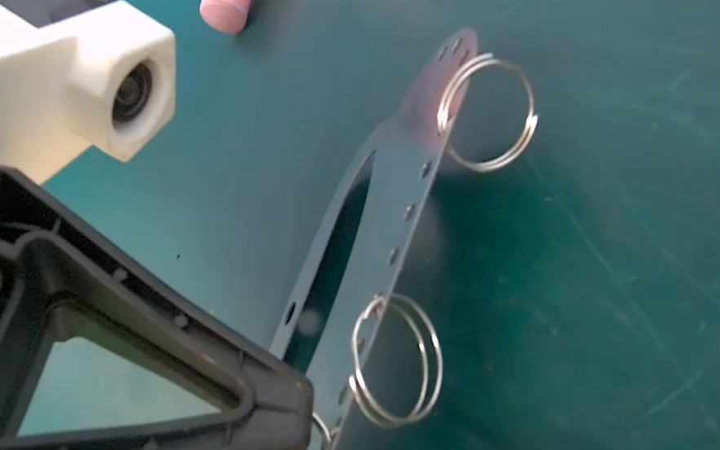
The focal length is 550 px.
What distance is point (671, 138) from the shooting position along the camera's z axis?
0.14m

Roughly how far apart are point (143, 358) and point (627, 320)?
10.3 centimetres

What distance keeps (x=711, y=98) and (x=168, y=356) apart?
12.9 centimetres

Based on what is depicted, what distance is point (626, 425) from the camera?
116 millimetres

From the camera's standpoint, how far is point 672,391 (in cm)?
11.4

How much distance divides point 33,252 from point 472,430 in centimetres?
10.4

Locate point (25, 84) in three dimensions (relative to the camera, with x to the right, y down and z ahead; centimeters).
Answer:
(-7.7, -3.0, 11.9)

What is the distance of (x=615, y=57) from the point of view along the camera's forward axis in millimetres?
156

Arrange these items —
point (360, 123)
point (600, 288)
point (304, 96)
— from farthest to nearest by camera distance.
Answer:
point (304, 96), point (360, 123), point (600, 288)

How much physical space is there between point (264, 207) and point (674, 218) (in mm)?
146

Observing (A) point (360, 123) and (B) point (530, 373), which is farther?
(A) point (360, 123)

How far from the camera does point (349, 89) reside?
0.22m

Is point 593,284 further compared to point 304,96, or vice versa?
point 304,96

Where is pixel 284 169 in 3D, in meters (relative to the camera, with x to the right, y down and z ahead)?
(-0.033, -0.021, 0.228)

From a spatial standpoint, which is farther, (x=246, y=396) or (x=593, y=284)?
(x=593, y=284)

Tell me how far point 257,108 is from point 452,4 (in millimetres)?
102

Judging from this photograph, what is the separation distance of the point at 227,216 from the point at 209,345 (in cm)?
14.5

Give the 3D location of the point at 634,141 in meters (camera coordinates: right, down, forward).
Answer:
(0.064, -0.018, 0.142)

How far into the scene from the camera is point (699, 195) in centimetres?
12.8

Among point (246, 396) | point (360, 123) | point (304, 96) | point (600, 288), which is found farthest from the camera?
point (304, 96)

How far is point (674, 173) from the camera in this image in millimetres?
133

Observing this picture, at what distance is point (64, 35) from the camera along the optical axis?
0.13 metres

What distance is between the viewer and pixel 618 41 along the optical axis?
157mm
